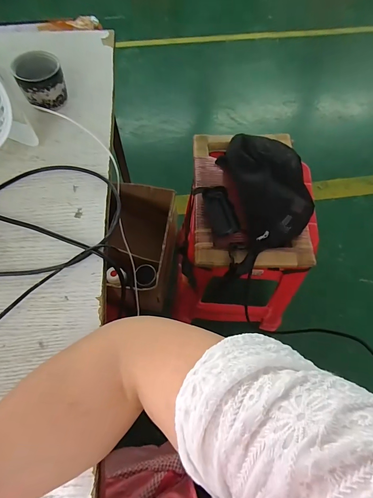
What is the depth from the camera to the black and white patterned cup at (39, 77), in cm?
41.0
